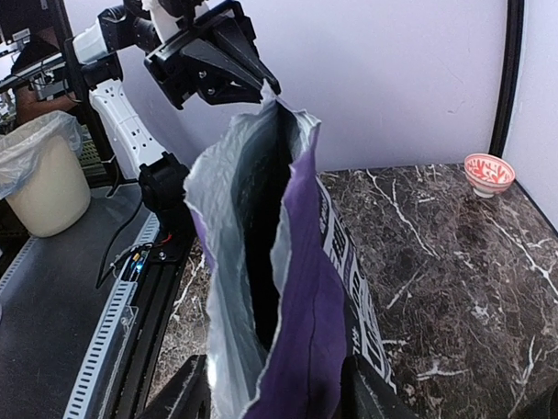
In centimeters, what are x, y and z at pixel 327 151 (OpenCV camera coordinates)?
(11.4, -13.8, 73.1)

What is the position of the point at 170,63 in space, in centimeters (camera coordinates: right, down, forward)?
(-8.6, -11.6, 22.2)

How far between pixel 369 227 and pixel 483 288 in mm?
225

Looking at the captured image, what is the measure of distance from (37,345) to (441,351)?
0.631 metres

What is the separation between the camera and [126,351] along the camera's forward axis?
0.391 meters

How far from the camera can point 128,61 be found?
610mm

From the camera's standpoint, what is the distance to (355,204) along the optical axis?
1.960ft

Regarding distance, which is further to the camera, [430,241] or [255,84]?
[430,241]

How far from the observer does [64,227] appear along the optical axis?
64.5cm

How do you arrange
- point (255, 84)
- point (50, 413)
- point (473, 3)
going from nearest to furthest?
1. point (255, 84)
2. point (50, 413)
3. point (473, 3)

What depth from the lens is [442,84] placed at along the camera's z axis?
60.8cm

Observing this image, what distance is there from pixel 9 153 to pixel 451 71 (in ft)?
3.176

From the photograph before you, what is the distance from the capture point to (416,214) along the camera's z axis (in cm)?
55.0

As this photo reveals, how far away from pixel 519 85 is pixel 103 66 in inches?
34.94

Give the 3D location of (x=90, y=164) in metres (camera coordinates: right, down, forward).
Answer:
(-0.544, -0.132, 0.791)

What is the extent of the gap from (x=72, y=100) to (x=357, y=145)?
0.774 meters

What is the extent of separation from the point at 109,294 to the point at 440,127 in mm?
788

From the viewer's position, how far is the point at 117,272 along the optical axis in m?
0.521

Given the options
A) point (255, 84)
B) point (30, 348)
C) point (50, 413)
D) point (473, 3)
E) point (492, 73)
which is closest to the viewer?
point (255, 84)

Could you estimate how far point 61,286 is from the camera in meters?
0.505

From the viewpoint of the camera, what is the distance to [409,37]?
553mm

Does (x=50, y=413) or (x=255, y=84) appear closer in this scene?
(x=255, y=84)
